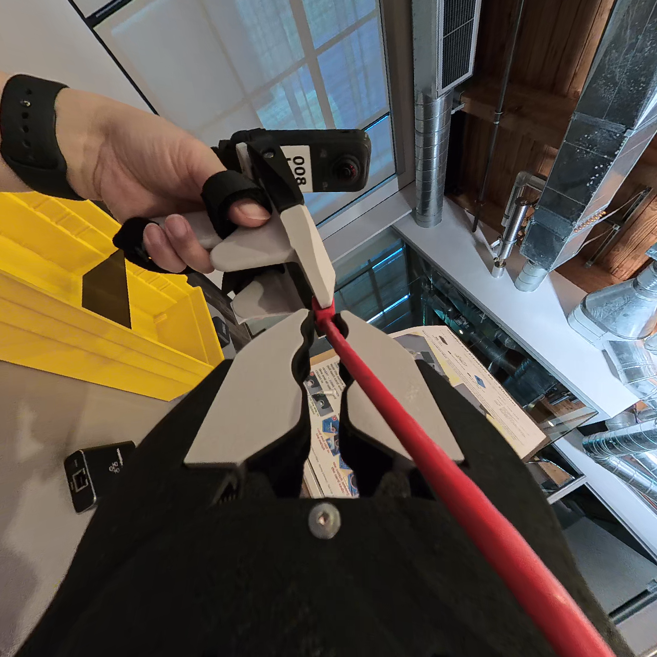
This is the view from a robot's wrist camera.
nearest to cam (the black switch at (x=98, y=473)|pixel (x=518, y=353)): the black switch at (x=98, y=473)
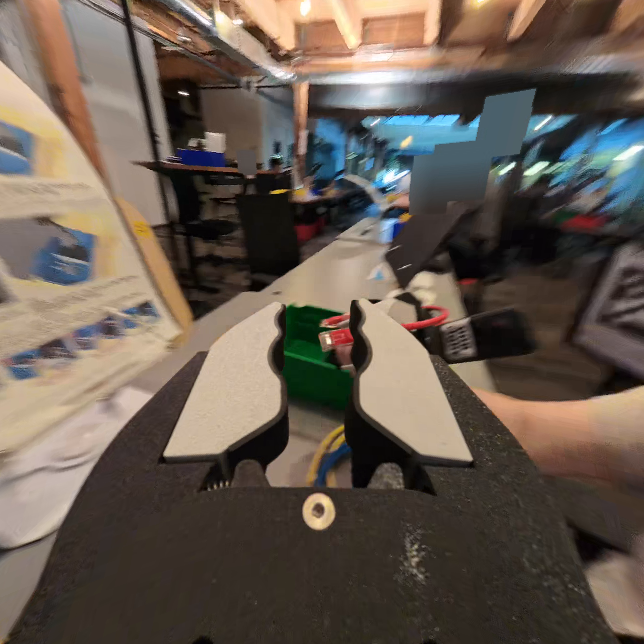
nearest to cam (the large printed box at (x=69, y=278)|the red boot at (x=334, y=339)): the red boot
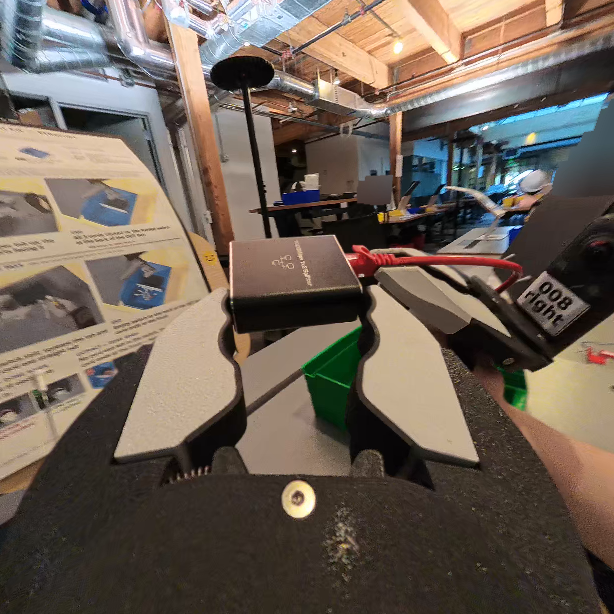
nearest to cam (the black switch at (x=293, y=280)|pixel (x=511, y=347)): the black switch at (x=293, y=280)
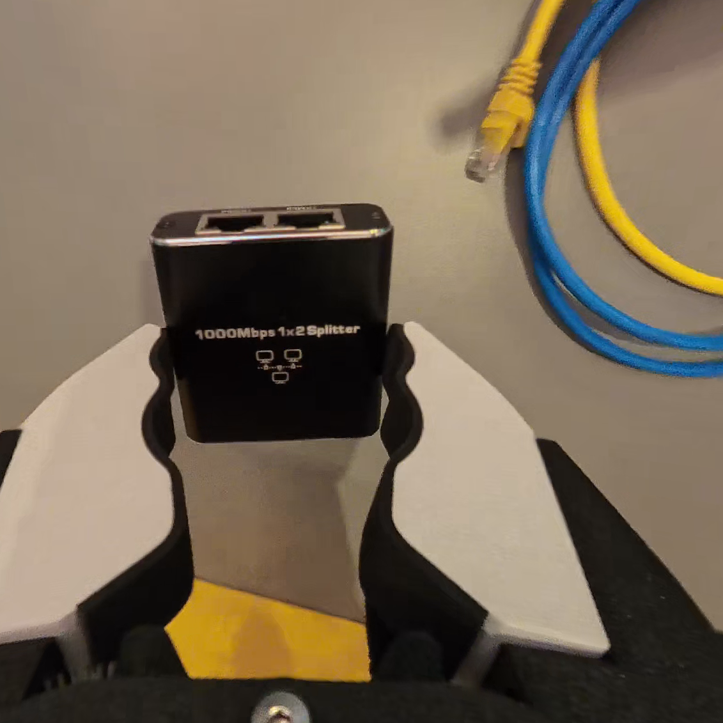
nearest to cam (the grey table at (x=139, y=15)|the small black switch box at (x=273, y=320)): the small black switch box
